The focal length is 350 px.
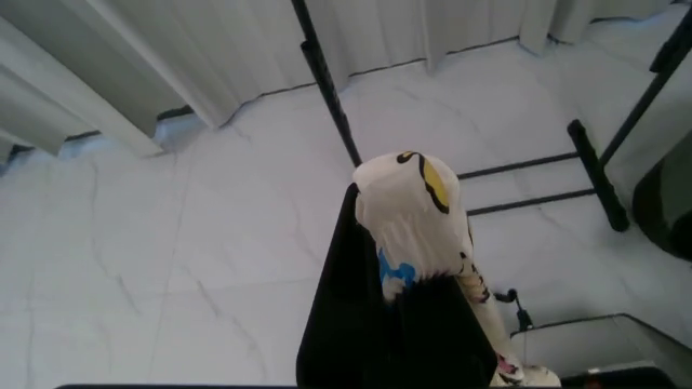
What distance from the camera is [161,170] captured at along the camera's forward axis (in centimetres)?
159.9

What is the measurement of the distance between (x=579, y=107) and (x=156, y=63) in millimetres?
1549

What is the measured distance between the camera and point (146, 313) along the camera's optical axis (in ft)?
4.240

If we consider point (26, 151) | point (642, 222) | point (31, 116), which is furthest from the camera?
point (26, 151)

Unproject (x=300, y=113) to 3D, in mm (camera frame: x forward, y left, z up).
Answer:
(1564, 194, 367)

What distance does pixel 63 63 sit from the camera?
1.270 m

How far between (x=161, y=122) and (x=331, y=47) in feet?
3.095

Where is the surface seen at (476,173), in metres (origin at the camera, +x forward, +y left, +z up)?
(1.233, -0.465, 0.081)

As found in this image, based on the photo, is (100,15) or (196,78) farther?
(196,78)

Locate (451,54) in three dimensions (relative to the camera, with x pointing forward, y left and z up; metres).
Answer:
(1.512, -0.464, 0.614)

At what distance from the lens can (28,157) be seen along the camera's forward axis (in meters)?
1.854

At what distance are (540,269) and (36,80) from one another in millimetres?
1804

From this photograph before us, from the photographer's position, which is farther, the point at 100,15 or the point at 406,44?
the point at 406,44

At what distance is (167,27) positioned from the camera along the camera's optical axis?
125.2 cm

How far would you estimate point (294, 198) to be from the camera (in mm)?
1374

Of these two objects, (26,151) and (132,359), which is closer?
(132,359)

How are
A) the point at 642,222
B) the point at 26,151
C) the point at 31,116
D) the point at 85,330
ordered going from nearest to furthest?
the point at 642,222
the point at 85,330
the point at 31,116
the point at 26,151

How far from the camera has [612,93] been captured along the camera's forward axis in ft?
4.137

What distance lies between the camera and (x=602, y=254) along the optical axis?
1.033 meters

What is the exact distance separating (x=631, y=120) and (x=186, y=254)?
149.0 centimetres

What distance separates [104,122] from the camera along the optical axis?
1.437 metres

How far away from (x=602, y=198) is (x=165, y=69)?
5.141 feet

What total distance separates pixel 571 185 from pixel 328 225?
0.826 metres
